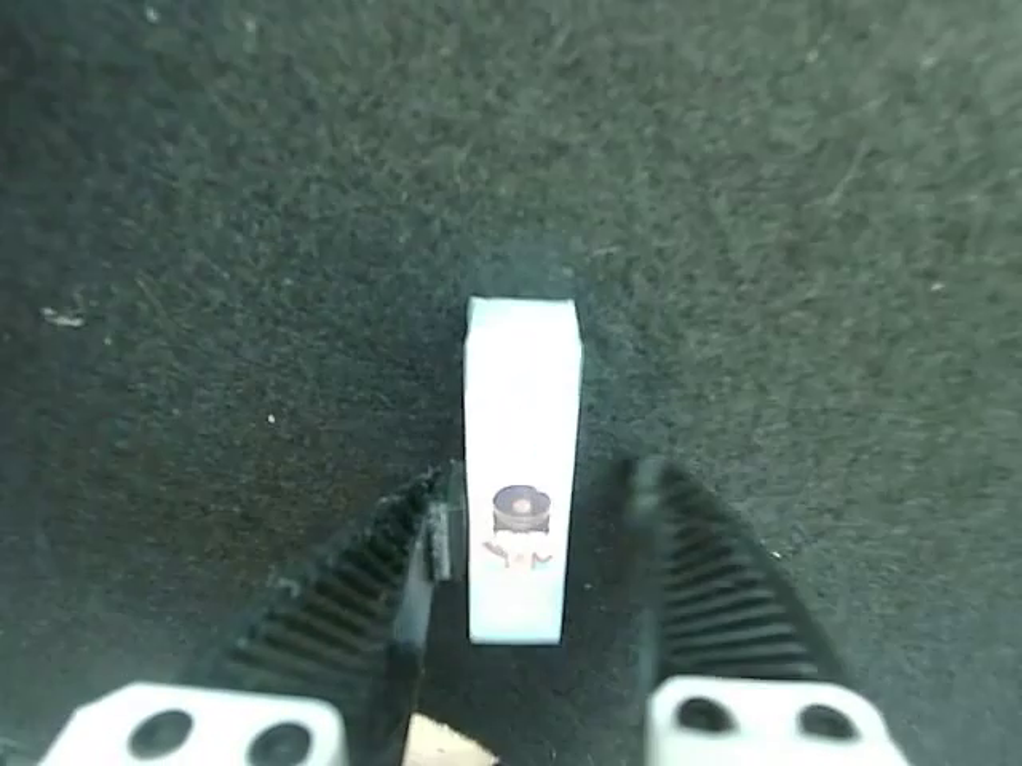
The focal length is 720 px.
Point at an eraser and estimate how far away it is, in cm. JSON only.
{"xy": [522, 471], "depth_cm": 11.0}
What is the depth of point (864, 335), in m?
0.117
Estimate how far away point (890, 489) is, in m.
0.131
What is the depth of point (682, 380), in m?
0.123
